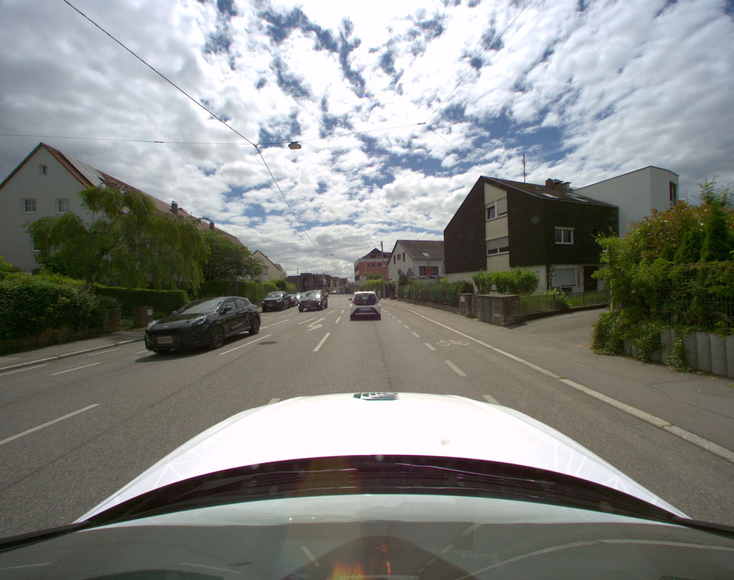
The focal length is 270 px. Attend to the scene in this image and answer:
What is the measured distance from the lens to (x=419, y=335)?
907cm

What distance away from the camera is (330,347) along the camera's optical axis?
7445 mm

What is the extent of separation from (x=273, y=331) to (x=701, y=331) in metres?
11.2

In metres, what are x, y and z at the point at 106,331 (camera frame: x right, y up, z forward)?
(-11.10, -1.77, 11.48)

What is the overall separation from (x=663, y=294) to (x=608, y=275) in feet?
3.26

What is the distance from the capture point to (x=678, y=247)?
4908mm

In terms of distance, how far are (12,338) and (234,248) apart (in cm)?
1634

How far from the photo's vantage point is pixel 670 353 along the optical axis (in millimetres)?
4584

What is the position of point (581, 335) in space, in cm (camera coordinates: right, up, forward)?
(584, -129, 766)

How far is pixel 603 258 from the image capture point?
230 inches

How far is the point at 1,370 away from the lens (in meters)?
6.61

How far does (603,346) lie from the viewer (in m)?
5.89

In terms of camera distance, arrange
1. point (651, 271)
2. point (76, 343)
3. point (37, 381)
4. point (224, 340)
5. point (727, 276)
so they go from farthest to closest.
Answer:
point (76, 343) > point (224, 340) > point (37, 381) > point (651, 271) > point (727, 276)

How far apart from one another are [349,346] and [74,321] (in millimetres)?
10755

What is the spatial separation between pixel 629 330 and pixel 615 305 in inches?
33.7

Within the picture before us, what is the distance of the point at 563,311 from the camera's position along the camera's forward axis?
12221 mm

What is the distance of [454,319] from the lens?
1310 cm

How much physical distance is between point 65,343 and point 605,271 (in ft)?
55.0

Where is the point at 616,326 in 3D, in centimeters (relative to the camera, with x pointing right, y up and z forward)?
(501, -76, 563)

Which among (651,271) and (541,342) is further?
(541,342)

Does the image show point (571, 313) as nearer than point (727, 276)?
No

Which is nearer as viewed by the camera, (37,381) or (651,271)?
(651,271)

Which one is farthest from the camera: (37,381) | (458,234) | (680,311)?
(458,234)
